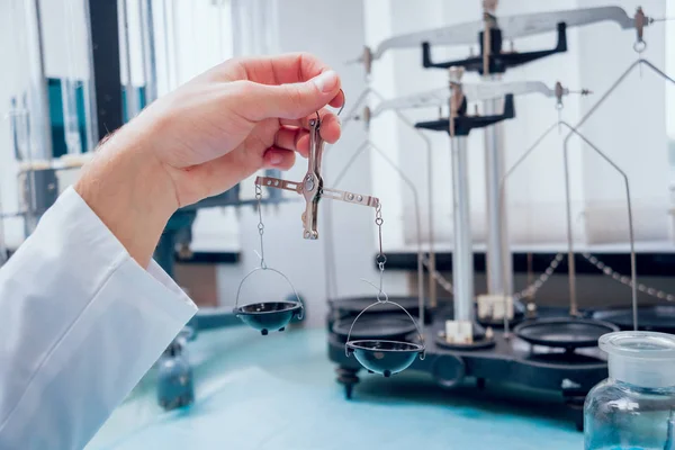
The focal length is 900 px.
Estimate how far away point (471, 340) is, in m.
1.053
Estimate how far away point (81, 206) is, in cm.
79.1
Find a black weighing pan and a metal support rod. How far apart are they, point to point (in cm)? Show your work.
Black weighing pan: pixel (384, 308), depth ~ 119.1 cm
Metal support rod: pixel (493, 207), depth ~ 118.5 cm
Offset across the image ~ 19.5 cm
Depth offset = 119.1 - 118.5 = 0.6 cm
Straight-line distance = sqrt(offset across the image**2 + depth offset**2) = sqrt(19.5**2 + 0.6**2) = 19.5 cm
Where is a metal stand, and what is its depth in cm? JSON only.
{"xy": [461, 207], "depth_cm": 106.3}
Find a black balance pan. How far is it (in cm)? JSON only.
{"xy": [564, 332], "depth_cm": 102.9}
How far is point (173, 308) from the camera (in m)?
0.820
